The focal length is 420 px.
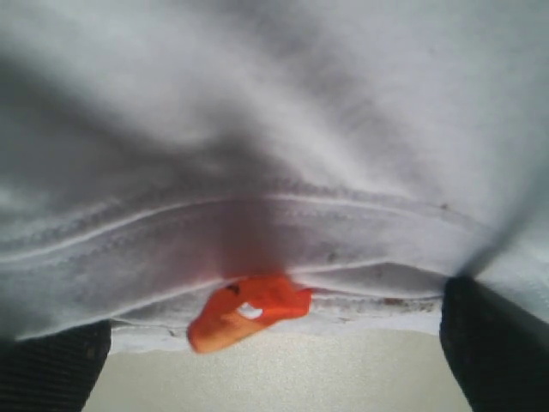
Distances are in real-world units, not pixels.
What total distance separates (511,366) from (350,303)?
36 millimetres

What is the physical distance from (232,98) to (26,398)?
7.1 centimetres

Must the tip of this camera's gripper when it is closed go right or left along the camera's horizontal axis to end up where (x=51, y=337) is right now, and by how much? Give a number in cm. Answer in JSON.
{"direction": "left", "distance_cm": 4.9}

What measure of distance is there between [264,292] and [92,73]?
0.188 ft

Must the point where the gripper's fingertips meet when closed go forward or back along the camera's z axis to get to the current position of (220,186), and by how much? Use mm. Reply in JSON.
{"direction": "back", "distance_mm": 43}

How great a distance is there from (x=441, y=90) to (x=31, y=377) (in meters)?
0.09

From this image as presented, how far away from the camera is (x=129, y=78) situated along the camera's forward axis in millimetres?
60

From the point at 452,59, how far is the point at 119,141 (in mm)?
52

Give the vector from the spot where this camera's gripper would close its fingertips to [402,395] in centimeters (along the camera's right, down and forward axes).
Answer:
(4.9, 4.7, 4.7)

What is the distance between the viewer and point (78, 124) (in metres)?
0.07

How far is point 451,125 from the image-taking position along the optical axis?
0.232ft

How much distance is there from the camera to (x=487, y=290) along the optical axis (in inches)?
4.12

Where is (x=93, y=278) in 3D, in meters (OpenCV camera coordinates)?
(-0.036, 0.018, 0.085)

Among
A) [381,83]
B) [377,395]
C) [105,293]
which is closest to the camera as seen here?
[381,83]

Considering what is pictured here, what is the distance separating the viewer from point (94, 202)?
76 millimetres

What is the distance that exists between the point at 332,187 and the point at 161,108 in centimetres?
3.5

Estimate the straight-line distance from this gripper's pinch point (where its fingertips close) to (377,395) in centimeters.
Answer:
7.8

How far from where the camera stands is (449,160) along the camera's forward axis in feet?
0.25

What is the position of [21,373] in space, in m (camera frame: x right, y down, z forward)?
(-0.048, 0.035, 0.081)

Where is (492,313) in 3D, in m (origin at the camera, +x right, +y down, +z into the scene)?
(0.050, 0.028, 0.096)

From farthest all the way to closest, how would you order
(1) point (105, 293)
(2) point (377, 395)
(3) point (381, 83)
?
(2) point (377, 395) → (1) point (105, 293) → (3) point (381, 83)

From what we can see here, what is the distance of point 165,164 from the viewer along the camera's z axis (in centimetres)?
7.4

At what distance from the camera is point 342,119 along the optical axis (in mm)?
69

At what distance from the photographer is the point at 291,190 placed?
0.08 meters

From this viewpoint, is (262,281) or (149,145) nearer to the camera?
(149,145)

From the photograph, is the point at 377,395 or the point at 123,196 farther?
the point at 377,395
